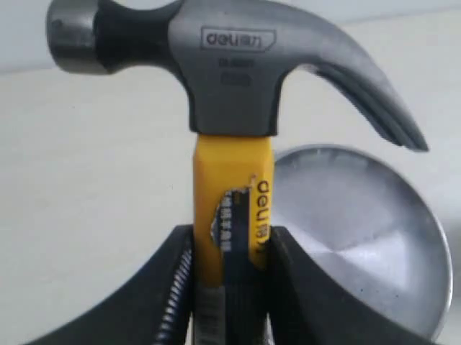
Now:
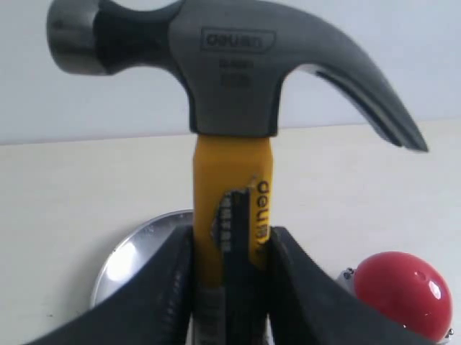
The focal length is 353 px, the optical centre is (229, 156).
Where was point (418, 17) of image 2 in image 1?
out of view
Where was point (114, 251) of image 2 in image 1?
hidden
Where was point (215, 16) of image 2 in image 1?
moved
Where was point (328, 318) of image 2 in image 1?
on the gripper
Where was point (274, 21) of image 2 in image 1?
moved
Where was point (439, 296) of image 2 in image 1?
out of view
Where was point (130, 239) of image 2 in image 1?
hidden
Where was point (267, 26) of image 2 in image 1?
moved
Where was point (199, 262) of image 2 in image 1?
on the gripper
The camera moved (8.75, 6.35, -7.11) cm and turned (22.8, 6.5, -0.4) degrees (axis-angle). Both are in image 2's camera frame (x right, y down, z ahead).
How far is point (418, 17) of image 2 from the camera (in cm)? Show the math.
Same point in image 1: out of view, so can't triangulate
Depth by eye ≈ 49.9 cm
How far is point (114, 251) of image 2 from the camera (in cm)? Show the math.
Same point in image 1: hidden, so can't triangulate
Depth by eye ≈ 35.6 cm
